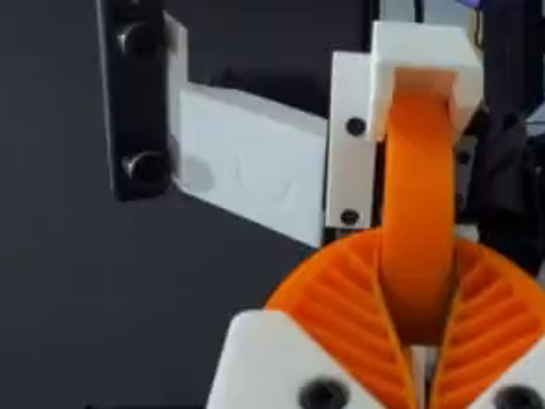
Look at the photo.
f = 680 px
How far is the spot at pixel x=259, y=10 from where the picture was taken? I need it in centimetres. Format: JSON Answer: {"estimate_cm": 316.7}
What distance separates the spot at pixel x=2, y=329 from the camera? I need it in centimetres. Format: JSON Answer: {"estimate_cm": 259.7}
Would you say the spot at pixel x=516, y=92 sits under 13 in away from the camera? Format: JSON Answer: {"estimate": false}
